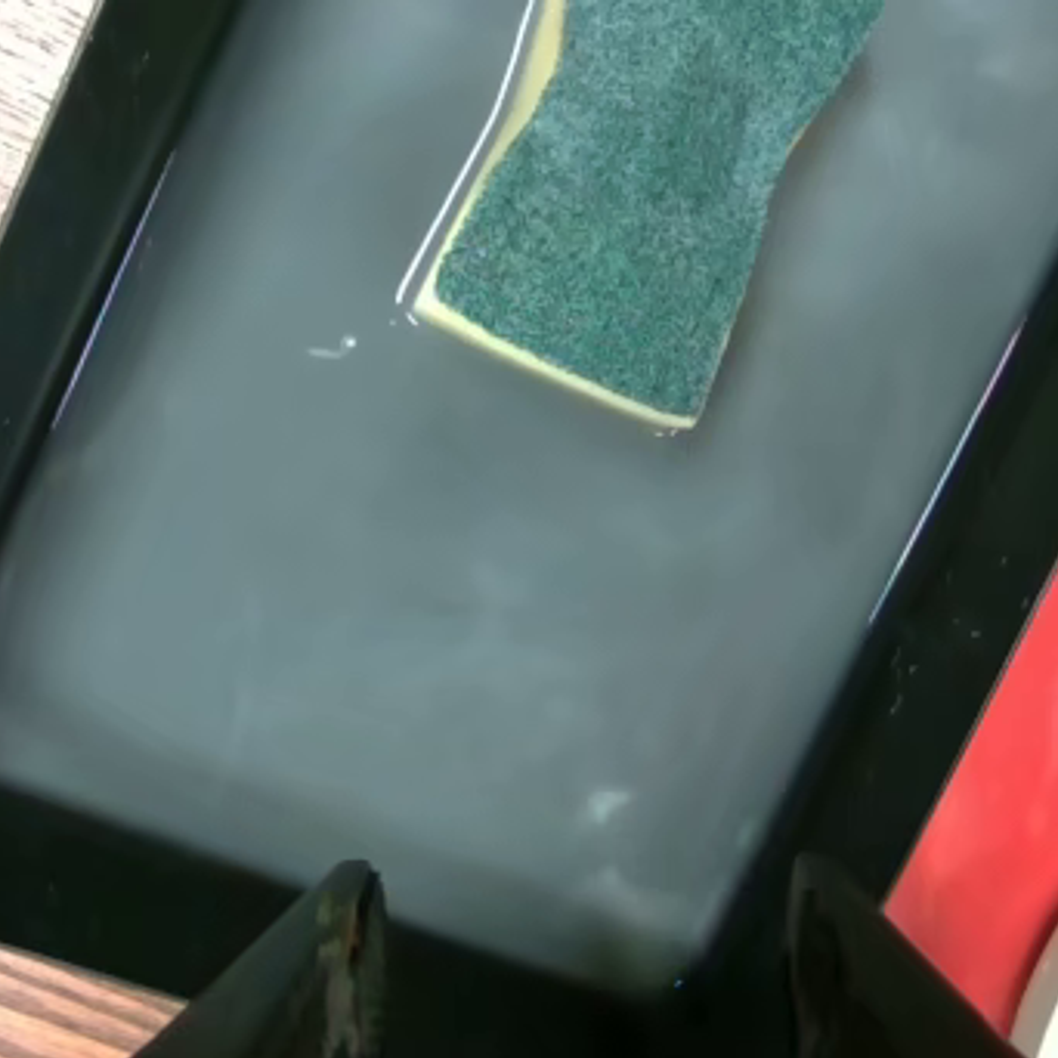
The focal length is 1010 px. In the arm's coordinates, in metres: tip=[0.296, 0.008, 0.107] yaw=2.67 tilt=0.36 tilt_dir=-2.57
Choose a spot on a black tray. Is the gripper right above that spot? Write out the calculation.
Black tray: pixel (372, 682)
Going straight down, the gripper lands at: (478, 640)
Gap right in the picture ≈ -0.022 m
Gap up in the picture ≈ -0.008 m
Picture right, in the arm's axes = (cos(yaw), sin(yaw)) = (cos(2.67), sin(2.67)) = (-0.891, 0.454)
Picture up, in the arm's axes = (-sin(yaw), cos(yaw)) = (-0.454, -0.891)
Move = gap right · picture right + gap up · picture up = -0.022 · (-0.891, 0.454) + (-0.008) · (-0.454, -0.891) = (0.023, -0.003) m
Target = tip + move = (0.296, 0.008) + (0.023, -0.003) = (0.319, 0.005) m
Distance to move = √(0.023² + (-0.003)²) = 0.023 m
Lined up (within 0.02 m)? 0.023 ≥ 0.02, so no
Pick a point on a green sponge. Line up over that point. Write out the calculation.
Green sponge: pixel (651, 202)
Going straight down, the gripper lands at: (478, 640)
Gap right in the picture ≈ 0.028 m
Gap up in the picture ≈ 0.084 m
Picture right, in the arm's axes = (cos(yaw), sin(yaw)) = (cos(2.67), sin(2.67)) = (-0.891, 0.454)
Picture up, in the arm's axes = (-sin(yaw), cos(yaw)) = (-0.454, -0.891)
Move = gap right · picture right + gap up · picture up = 0.028 · (-0.891, 0.454) + 0.084 · (-0.454, -0.891) = (-0.063, -0.062) m
Target = tip + move = (0.296, 0.008) + (-0.063, -0.062) = (0.233, -0.054) m
Distance to move = √((-0.063)² + (-0.062)²) = 0.088 m
Lined up before moving (within 0.02 m)? 0.088 ≥ 0.02, so no
